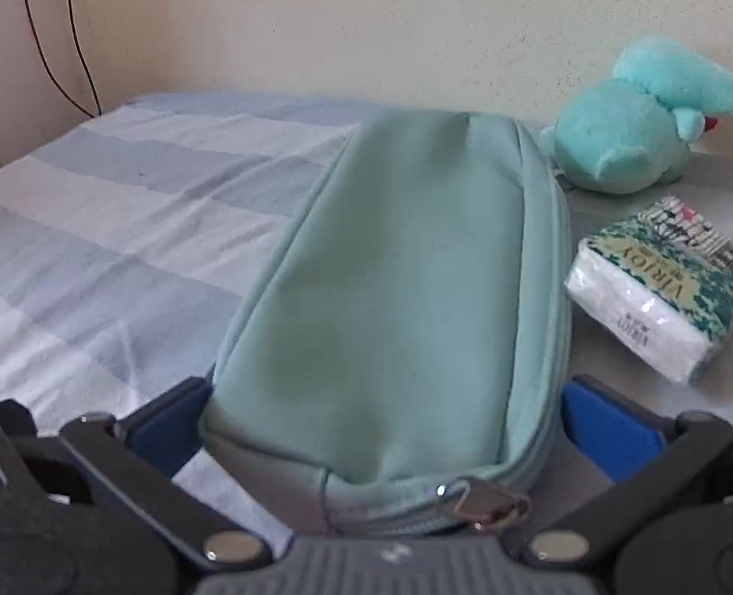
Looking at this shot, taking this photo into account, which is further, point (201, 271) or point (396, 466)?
point (201, 271)

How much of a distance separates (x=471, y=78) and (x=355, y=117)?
0.292 ft

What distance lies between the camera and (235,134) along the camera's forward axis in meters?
0.39

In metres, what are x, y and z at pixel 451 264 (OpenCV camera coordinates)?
(0.031, -0.012, 0.198)

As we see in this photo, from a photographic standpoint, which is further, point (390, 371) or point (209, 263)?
point (209, 263)

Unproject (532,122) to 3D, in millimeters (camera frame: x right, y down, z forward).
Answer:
(117, -123, 362)

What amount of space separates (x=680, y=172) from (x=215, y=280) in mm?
250

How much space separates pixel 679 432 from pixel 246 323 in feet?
0.41

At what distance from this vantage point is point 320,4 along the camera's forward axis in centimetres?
38.9

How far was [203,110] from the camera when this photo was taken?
0.45 m

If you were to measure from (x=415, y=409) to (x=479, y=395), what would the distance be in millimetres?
18

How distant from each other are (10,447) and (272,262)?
12.9cm

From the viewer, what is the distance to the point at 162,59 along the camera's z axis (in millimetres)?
513

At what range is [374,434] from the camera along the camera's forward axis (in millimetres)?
137

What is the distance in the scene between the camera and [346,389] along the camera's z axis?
15.0cm

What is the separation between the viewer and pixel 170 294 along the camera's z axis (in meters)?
0.24

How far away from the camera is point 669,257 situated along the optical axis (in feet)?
0.54

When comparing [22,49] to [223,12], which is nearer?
[223,12]

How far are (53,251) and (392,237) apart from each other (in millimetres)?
211

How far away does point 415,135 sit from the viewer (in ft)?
0.85

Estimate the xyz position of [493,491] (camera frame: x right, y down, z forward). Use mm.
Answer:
(28, 44, 117)

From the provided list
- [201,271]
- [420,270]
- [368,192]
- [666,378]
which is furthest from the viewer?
[201,271]

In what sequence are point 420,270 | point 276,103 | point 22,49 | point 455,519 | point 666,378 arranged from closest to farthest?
1. point 455,519
2. point 666,378
3. point 420,270
4. point 276,103
5. point 22,49
